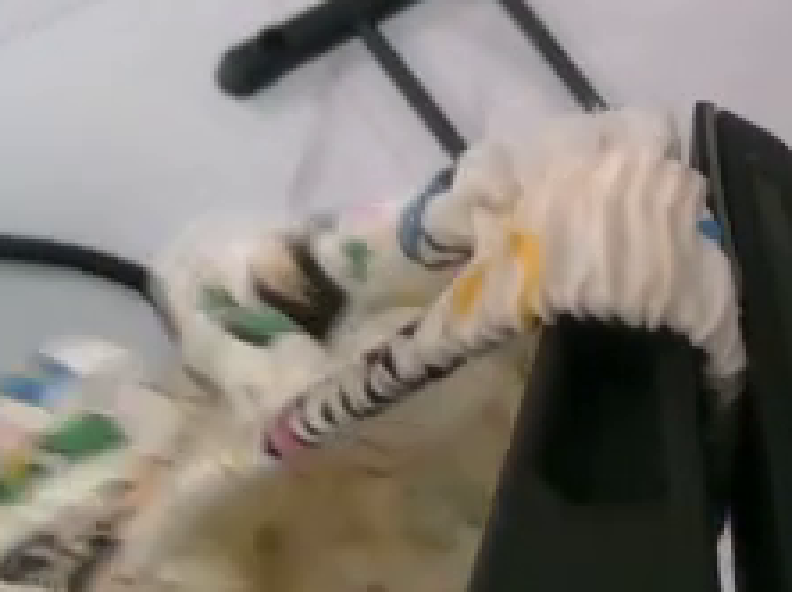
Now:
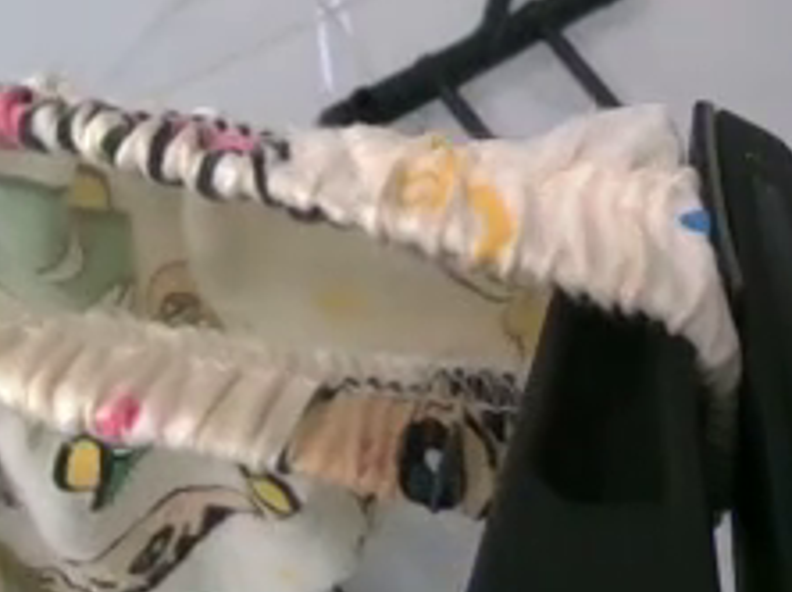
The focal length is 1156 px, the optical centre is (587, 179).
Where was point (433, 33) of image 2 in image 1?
out of view
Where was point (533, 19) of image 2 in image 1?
out of view
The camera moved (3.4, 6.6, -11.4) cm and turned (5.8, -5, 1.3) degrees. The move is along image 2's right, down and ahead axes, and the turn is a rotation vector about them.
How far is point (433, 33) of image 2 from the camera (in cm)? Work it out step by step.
Match in image 1: out of view, so can't triangulate
Estimated depth ~ 124.1 cm
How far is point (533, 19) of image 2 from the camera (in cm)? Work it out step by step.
Match in image 1: out of view, so can't triangulate
Estimated depth ~ 125.0 cm
